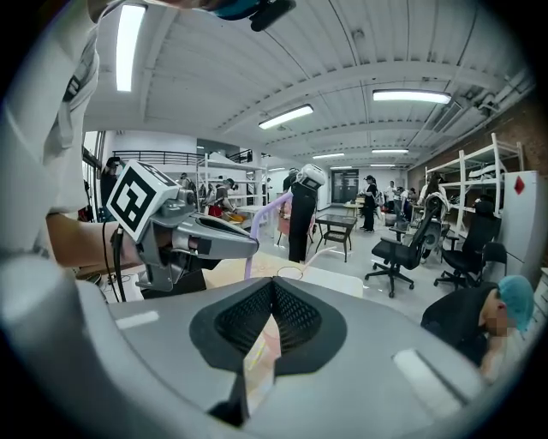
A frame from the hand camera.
How far is the straw at (256,224) from me, looking through this camera in feet? Tell me briefly.

The depth of the straw at (256,224) is 0.5 ft.

Give me the direct distance from the straw at (256,224) to the spot at (342,225). Report lengths in feet. Answer in a sentence.

From the straw at (256,224) to the spot at (342,225) it is 6.7 ft.

Tell me how far into the scene the spot at (318,131) sits, measured from the camera. Report lengths in feet. Tell me briefly.

The camera depth at the spot at (318,131) is 11.2 ft.

Estimate depth: the spot at (247,99). Report lengths in feet. Answer in a sentence.

The distance from the camera to the spot at (247,99) comes out to 6.6 ft.

